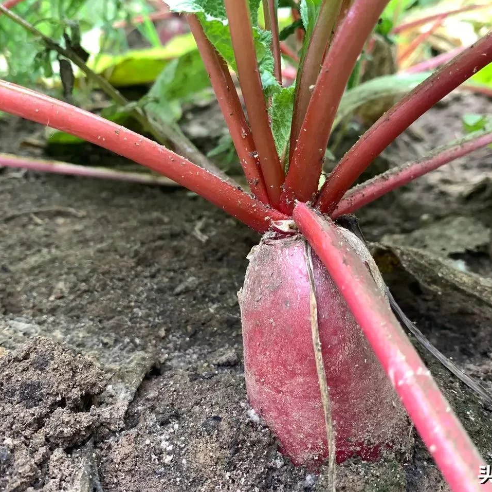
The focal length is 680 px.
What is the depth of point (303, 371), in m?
0.28
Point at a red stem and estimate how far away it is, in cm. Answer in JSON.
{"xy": [418, 169], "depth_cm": 31.4}
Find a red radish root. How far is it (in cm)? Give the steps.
Position in the image: (296, 363)
Edges: (261, 240), (363, 458)
Span in the image = √((363 - 261)² + (458 - 240)²) = 241 px
Real span ≈ 9.9 cm
Depth = focal length · real span / span in the image = 680 · 9.9 / 241 = 27.9 cm
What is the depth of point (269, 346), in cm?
28.1
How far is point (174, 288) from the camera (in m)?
0.38
